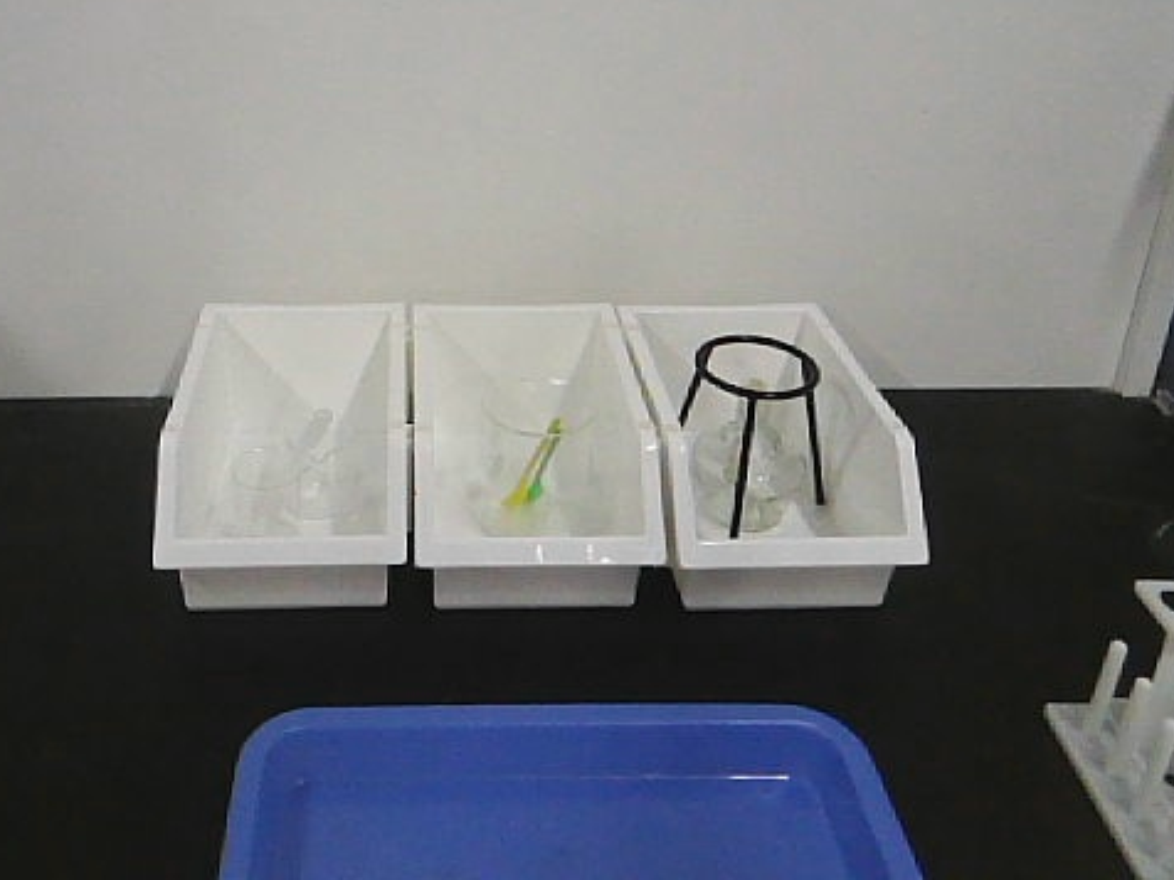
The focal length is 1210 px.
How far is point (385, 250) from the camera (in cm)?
97.2
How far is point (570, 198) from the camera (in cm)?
95.6
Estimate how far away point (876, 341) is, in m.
1.02
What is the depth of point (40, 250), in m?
0.97
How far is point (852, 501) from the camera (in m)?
0.84
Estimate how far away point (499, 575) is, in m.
0.76
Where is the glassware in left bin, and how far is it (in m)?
(294, 489), 0.880 m
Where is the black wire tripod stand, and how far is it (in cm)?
(704, 378), 92.9 cm
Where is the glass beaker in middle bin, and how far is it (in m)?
(531, 437), 0.943 m
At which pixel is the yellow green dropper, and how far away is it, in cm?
(529, 491), 86.0 cm
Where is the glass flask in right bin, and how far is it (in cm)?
(780, 504), 87.1 cm
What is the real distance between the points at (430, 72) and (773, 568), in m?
0.43
